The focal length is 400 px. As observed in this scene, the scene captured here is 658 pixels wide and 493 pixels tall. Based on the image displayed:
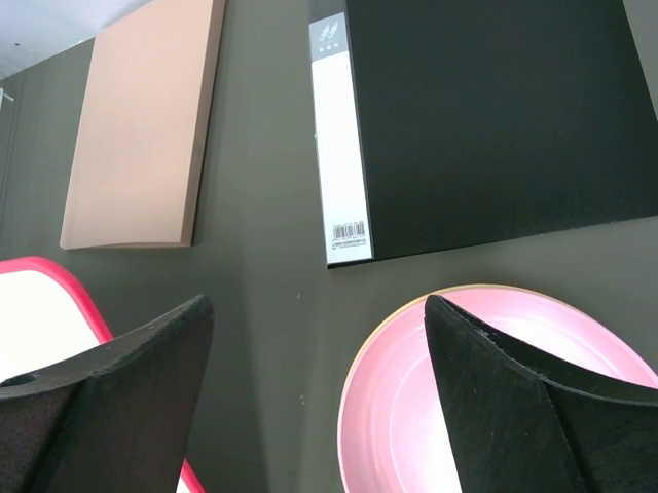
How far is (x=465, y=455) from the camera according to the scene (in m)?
0.108

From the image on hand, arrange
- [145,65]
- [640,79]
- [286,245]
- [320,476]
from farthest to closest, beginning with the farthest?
[145,65], [286,245], [320,476], [640,79]

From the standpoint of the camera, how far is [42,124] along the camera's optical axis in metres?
0.583

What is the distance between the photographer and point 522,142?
0.941ft

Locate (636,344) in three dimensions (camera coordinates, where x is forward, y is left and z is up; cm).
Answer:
(24.4, -18.9, -5.8)

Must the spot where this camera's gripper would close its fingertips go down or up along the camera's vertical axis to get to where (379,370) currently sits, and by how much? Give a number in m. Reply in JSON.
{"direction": "down", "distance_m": 0.066}

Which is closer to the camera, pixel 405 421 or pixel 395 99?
pixel 405 421

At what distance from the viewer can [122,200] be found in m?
0.458

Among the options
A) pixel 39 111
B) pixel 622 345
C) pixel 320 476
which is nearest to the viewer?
pixel 622 345

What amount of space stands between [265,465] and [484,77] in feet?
1.181

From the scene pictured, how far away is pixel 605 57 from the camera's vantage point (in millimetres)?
275

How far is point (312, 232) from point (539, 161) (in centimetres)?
18.5

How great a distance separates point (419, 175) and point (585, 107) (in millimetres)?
120

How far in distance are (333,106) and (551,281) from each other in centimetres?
22.2

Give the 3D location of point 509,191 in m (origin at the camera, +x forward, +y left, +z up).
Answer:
(0.285, -0.128, 0.042)

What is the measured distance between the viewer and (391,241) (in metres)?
0.311

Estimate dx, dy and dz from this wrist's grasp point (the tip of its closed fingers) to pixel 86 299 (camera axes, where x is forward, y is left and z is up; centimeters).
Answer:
(4.8, 11.6, -0.4)

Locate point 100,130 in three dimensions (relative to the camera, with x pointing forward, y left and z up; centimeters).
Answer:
(50.7, 29.1, 15.1)

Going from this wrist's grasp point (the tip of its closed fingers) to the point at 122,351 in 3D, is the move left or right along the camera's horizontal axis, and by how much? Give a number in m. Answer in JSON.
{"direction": "left", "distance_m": 0.043}

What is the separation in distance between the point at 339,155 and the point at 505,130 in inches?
5.07

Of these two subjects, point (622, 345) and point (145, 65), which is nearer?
point (622, 345)

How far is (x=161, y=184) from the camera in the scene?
1.398ft

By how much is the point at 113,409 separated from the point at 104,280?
0.446 metres

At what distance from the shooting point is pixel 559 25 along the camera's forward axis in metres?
0.290

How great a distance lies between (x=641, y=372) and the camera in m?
0.215

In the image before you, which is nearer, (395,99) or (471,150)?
(471,150)

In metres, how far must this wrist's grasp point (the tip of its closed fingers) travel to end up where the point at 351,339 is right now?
0.184
